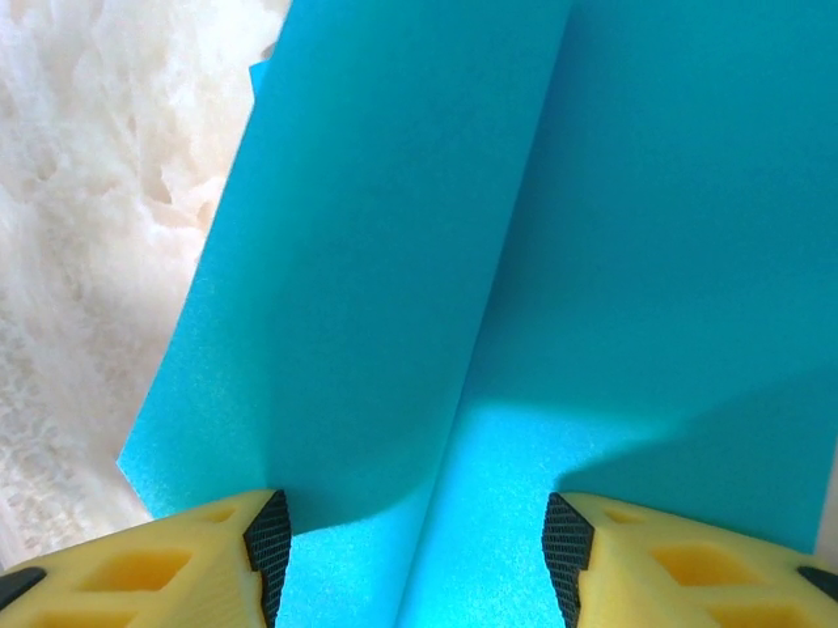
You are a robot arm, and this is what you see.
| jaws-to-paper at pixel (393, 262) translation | left 1 centimetre, up 4 centimetres and forward 2 centimetres |
